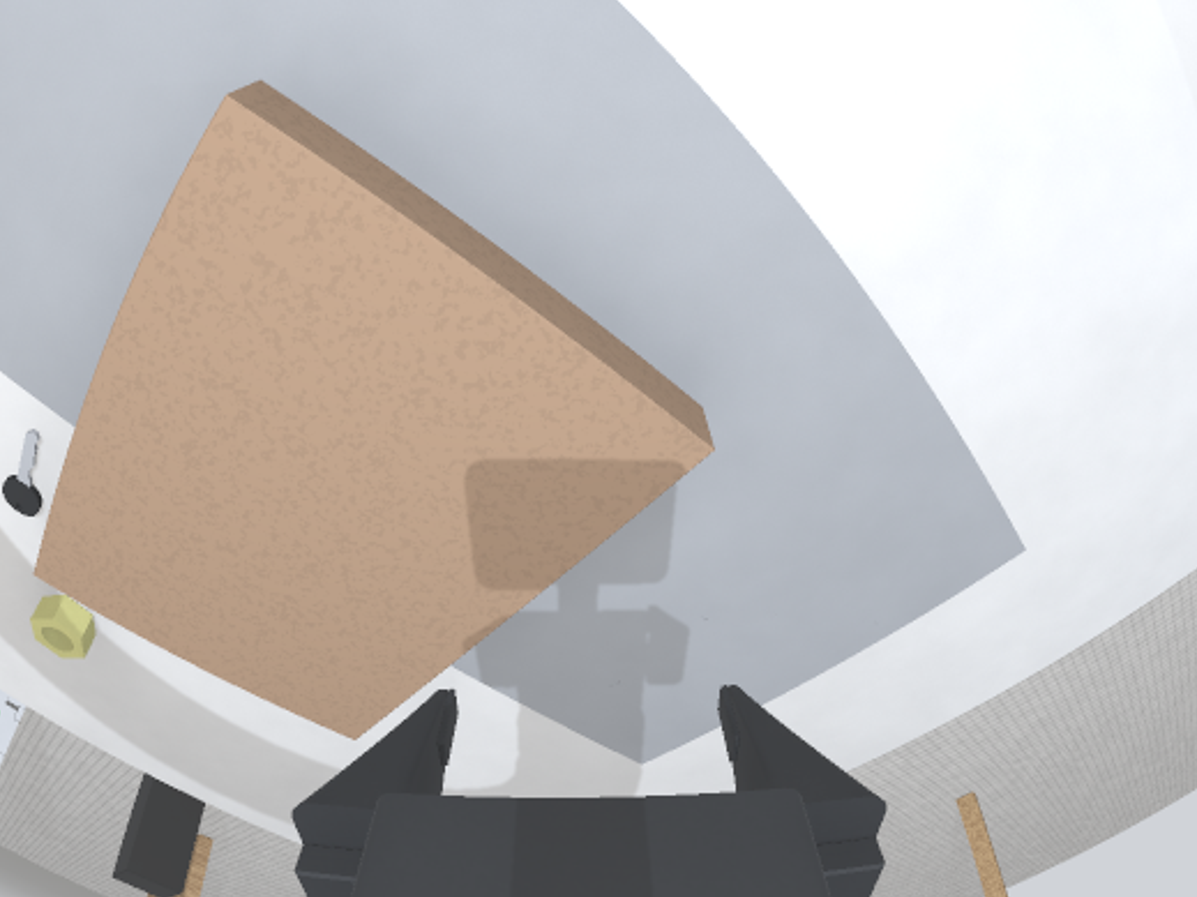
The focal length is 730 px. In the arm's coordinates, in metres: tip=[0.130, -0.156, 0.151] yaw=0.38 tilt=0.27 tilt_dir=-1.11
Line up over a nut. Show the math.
Nut: at (68, 621)
Where the gripper would land: (576, 406)
Error right in the picture ≈ -0.261 m
Error up in the picture ≈ -0.123 m
Picture right, in the arm's axes = (cos(yaw), sin(yaw)) = (cos(0.38), sin(0.38)) = (0.929, 0.371)
Picture up, in the arm's axes = (-sin(yaw), cos(yaw)) = (-0.371, 0.929)
Move = error right × picture right + error up × picture up = -0.261 × (0.929, 0.371) + (-0.123) × (-0.371, 0.929) = (-0.197, -0.211) m
New position = tip + move = (0.130, -0.156) + (-0.197, -0.211) = (-0.067, -0.367) m
Distance to move = √((-0.197)² + (-0.211)²) = 0.289 m
Already lined up (within 0.02 m)? 0.289 ≥ 0.02, so no
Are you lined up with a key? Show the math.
Key: at (21, 483)
Where the gripper would land: (576, 406)
Error right in the picture ≈ -0.248 m
Error up in the picture ≈ -0.040 m
Picture right, in the arm's axes = (cos(yaw), sin(yaw)) = (cos(0.38), sin(0.38)) = (0.929, 0.371)
Picture up, in the arm's axes = (-sin(yaw), cos(yaw)) = (-0.371, 0.929)
Move = error right × picture right + error up × picture up = -0.248 × (0.929, 0.371) + (-0.040) × (-0.371, 0.929) = (-0.216, -0.129) m
New position = tip + move = (0.130, -0.156) + (-0.216, -0.129) = (-0.086, -0.285) m
Distance to move = √((-0.216)² + (-0.129)²) = 0.252 m
Lined up (within 0.02 m)? 0.252 ≥ 0.02, so no
